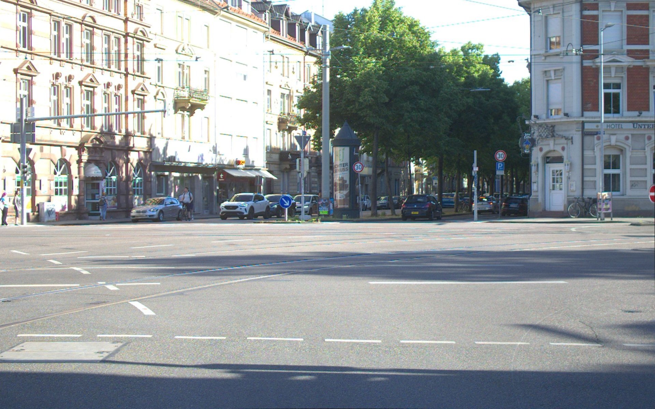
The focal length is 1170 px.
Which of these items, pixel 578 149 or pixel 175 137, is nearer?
pixel 578 149

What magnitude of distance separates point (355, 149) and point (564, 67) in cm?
1275

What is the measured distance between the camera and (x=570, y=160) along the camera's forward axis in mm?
58719

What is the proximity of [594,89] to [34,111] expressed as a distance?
90.8 ft

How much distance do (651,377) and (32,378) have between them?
4.80 m

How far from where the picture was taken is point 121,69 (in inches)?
2820

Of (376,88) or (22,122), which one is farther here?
(376,88)

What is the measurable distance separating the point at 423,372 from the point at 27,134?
5214 centimetres

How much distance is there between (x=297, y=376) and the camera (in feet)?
29.4

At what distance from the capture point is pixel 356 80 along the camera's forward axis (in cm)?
6720

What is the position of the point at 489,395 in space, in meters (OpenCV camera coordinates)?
(1.19, 1.40, 8.42)

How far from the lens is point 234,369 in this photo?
30.0 ft

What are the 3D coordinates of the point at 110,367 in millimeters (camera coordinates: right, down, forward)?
(-1649, 1278, 8962)

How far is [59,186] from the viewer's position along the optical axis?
64.0 meters

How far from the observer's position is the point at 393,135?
2925 inches

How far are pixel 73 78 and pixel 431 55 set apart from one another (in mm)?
21005

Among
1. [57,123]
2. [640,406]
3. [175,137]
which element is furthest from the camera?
[175,137]

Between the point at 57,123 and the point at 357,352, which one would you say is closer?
the point at 357,352

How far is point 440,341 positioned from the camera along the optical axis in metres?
11.1

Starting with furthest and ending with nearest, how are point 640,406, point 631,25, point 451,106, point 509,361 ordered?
point 451,106 → point 631,25 → point 509,361 → point 640,406

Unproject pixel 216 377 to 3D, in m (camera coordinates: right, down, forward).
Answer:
(-0.83, 1.34, 8.90)

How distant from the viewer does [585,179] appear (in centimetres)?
5757

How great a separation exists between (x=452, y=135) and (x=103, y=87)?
72.7 ft
